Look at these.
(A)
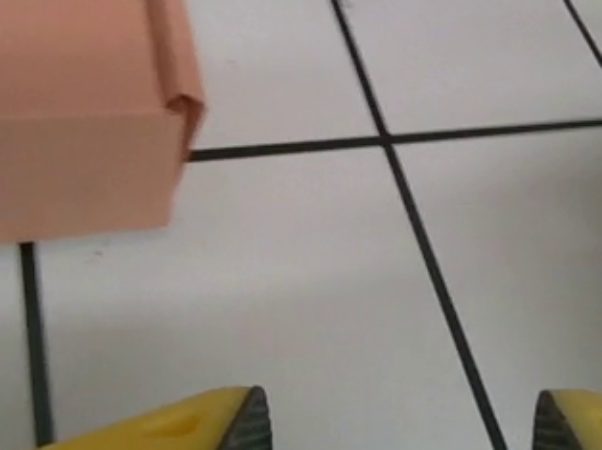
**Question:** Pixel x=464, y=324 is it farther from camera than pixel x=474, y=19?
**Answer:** no

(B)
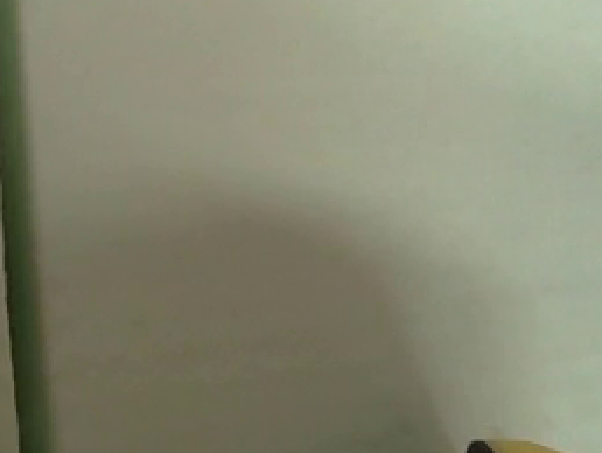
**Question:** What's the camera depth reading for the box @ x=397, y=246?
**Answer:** In camera coordinates, the box @ x=397, y=246 has a depth of 103 mm.

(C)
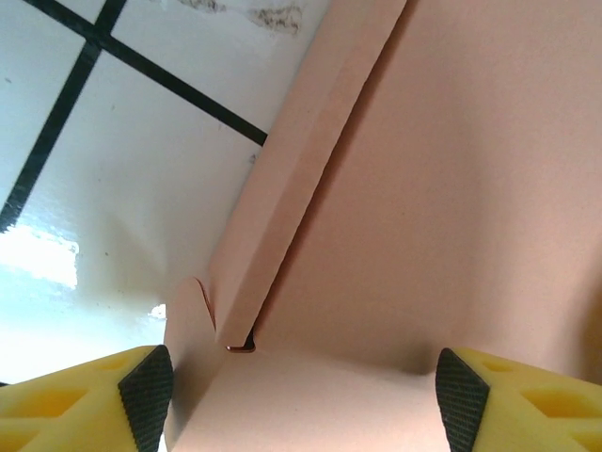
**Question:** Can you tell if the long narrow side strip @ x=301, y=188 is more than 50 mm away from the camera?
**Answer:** yes

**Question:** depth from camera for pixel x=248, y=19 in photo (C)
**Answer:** Pixel x=248, y=19 in photo (C) lies at roughly 98 mm from the camera.

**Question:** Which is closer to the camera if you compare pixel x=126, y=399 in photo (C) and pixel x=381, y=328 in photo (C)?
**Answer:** Of pixel x=381, y=328 in photo (C) and pixel x=126, y=399 in photo (C), the one nearer the lens is pixel x=126, y=399 in photo (C).

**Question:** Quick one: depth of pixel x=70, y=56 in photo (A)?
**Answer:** Relative to the camera, pixel x=70, y=56 in photo (A) sits at a depth of 161 mm.

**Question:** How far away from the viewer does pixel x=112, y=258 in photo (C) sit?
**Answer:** From the lens, pixel x=112, y=258 in photo (C) is about 105 mm away.

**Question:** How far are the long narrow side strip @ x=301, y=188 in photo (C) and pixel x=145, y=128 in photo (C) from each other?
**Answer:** The distance from the long narrow side strip @ x=301, y=188 in photo (C) to pixel x=145, y=128 in photo (C) is 48 mm.

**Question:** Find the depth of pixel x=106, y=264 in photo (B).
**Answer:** The distance between the lens and pixel x=106, y=264 in photo (B) is 83 mm.

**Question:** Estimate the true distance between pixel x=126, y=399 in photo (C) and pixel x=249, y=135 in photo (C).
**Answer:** A straight line from pixel x=126, y=399 in photo (C) to pixel x=249, y=135 in photo (C) would be 72 mm long.

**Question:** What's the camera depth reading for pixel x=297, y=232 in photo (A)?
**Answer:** The distance between the camera and pixel x=297, y=232 in photo (A) comes out to 203 mm.

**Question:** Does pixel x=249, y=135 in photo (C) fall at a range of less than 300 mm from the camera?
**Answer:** yes

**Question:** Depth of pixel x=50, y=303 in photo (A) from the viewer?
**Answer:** The range from the camera to pixel x=50, y=303 in photo (A) is 179 mm.

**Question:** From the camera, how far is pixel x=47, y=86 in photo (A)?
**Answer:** Pixel x=47, y=86 in photo (A) has a depth from the camera of 156 mm.

